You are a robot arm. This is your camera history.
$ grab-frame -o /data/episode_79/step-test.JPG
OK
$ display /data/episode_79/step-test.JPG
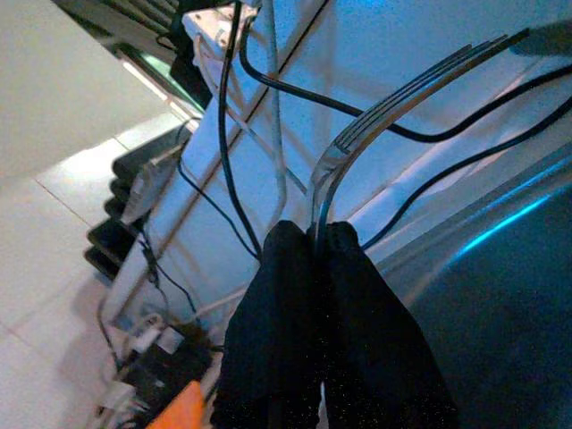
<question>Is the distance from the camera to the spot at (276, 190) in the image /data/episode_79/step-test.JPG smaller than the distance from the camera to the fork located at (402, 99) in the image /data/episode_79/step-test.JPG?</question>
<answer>No</answer>
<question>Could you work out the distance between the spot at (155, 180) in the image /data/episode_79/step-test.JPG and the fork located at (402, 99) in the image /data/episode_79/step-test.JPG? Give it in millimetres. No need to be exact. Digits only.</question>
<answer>380</answer>
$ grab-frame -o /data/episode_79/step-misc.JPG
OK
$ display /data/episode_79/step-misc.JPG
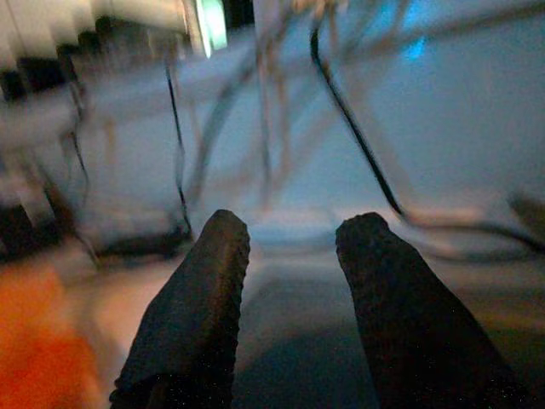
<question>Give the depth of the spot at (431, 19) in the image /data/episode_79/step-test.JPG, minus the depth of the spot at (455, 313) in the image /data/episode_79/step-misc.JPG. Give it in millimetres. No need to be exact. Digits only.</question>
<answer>210</answer>
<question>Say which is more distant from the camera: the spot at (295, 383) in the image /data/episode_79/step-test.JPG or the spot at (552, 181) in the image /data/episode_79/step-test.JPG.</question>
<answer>spot at (552, 181) in the image /data/episode_79/step-test.JPG</answer>
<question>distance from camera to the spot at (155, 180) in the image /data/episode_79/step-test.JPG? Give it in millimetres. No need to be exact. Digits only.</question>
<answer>426</answer>
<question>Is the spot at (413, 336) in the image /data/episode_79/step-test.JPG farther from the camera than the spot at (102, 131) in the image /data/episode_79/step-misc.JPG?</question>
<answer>No</answer>
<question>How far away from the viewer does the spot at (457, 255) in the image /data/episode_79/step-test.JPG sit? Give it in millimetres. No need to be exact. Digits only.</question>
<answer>260</answer>
